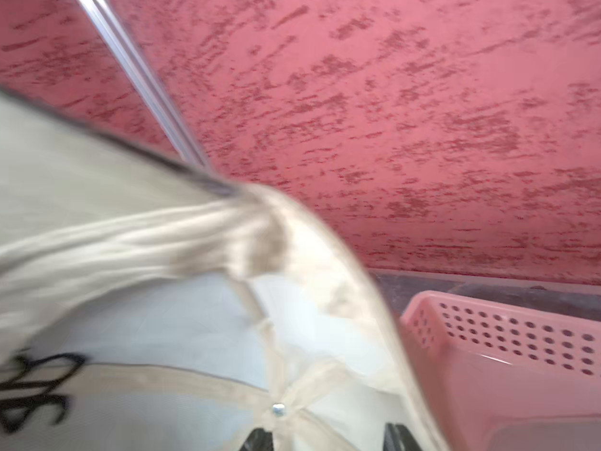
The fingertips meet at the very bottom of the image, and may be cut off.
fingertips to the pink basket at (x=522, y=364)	337 mm
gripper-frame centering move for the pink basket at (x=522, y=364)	213 mm right and 161 mm down
